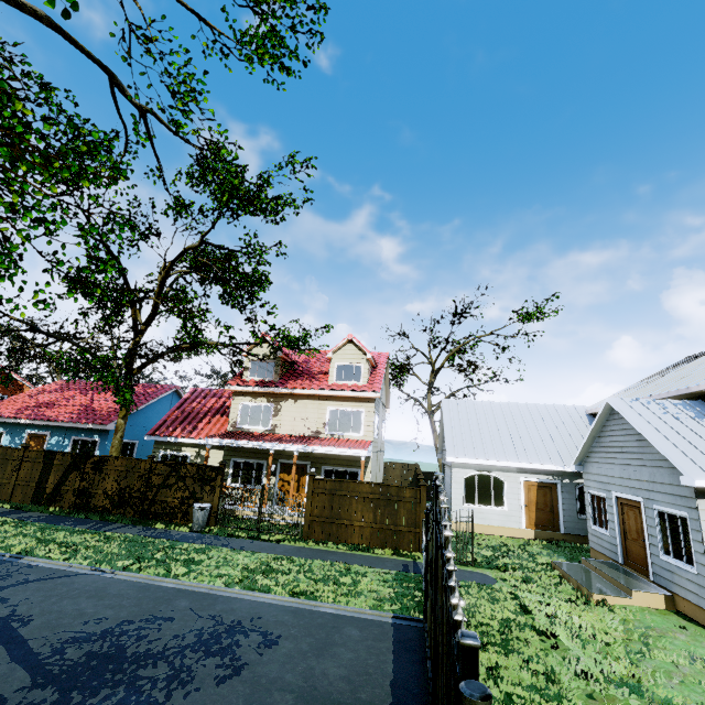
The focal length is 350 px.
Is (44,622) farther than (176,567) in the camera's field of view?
No

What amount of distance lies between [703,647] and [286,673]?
874cm

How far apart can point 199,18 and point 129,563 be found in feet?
59.3

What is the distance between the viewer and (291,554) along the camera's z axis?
470 inches

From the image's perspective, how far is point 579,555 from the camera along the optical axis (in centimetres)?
1405

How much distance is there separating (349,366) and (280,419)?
4.70 metres

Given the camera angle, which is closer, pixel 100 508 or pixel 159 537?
pixel 159 537

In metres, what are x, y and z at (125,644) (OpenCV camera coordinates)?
(-4.19, 5.38, 6.49)

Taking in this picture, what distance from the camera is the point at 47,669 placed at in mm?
5699

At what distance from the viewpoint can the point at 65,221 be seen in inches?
358

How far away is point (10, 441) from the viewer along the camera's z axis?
22203 millimetres

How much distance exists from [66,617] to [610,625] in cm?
1210

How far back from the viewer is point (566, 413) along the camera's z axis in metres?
19.4

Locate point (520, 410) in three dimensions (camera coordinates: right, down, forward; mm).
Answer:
(9434, 3248, 19797)

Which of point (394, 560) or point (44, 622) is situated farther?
point (394, 560)

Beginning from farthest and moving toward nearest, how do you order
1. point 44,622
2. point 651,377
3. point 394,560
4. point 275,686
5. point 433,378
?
1. point 433,378
2. point 651,377
3. point 394,560
4. point 44,622
5. point 275,686

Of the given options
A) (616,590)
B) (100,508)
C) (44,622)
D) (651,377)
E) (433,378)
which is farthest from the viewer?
(433,378)

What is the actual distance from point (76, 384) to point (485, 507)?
2997 centimetres

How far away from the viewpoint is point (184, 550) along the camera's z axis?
11.7 metres

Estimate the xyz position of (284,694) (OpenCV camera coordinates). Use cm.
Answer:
(-106, 536, 553)

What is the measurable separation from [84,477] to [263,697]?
1476 cm

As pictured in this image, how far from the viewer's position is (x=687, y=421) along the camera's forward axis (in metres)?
10.8

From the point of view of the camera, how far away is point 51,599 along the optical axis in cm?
795
